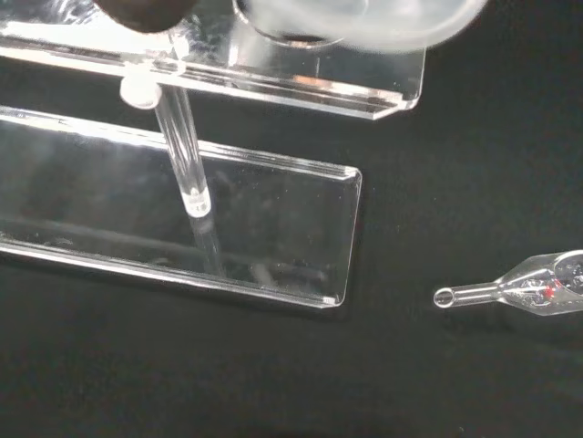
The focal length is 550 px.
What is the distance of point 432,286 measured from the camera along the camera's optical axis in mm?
341

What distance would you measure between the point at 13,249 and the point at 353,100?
25.6 centimetres

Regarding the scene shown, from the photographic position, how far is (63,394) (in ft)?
1.004

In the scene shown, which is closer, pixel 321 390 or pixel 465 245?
pixel 321 390

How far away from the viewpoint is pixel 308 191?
362 mm

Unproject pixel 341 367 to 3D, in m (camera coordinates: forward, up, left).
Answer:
(0.319, -0.084, -0.027)

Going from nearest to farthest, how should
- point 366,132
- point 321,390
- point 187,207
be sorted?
point 321,390 → point 187,207 → point 366,132

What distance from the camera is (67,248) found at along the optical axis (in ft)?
1.114

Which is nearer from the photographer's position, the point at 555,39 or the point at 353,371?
the point at 353,371

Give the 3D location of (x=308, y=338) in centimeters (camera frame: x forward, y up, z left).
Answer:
(32.5, -6.9, -0.8)

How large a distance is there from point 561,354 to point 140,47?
0.943 ft

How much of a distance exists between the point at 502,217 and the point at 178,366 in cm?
22.3

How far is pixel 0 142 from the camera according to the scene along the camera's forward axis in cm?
36.8

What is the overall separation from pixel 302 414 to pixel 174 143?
16.2 cm

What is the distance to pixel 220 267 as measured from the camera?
338 millimetres

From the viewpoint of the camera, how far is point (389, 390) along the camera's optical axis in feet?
1.034

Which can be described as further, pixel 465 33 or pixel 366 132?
pixel 465 33

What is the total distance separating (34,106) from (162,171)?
103mm

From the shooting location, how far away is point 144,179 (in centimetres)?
36.0

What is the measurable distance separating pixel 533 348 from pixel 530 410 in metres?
0.035

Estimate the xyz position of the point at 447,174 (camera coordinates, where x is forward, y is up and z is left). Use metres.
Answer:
(0.375, 0.030, -0.103)

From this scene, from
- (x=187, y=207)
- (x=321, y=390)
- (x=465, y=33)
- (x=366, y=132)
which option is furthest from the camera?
(x=465, y=33)

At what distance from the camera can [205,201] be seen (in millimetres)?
338
